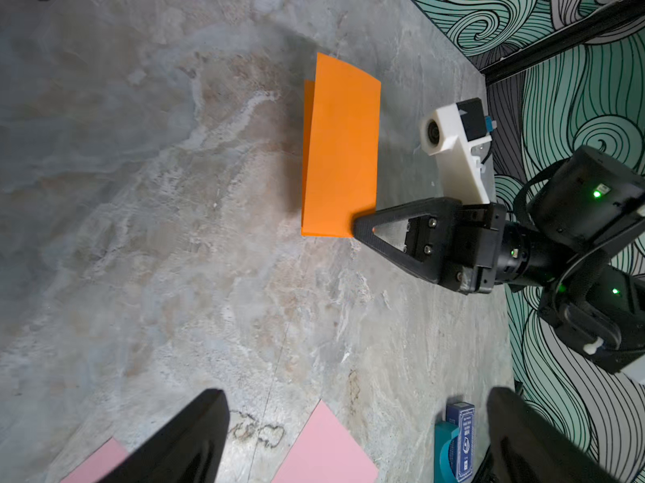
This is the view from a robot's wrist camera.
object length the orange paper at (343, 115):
5.1 inches
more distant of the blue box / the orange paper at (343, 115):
the blue box
